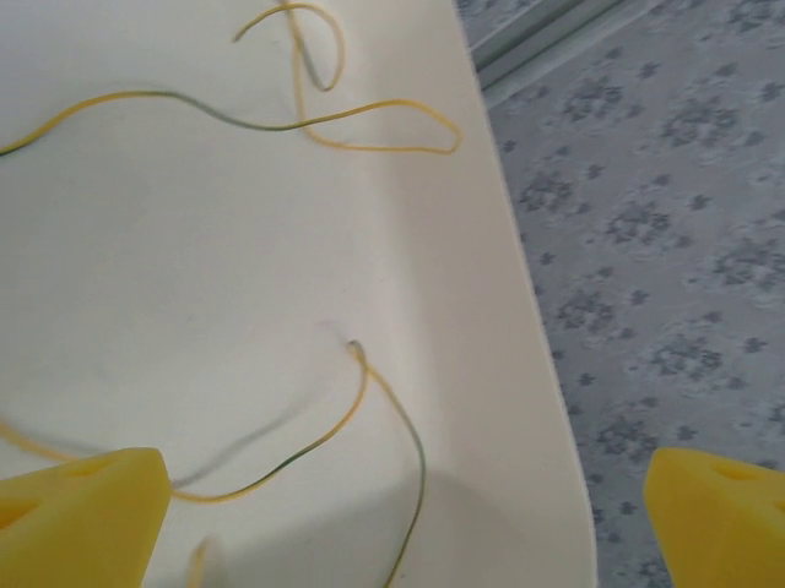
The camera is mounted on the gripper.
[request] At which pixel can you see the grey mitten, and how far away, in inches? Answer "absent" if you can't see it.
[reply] absent
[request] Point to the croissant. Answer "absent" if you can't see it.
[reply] absent
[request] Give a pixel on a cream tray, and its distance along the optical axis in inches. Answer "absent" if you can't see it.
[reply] (497, 369), 9.5 in
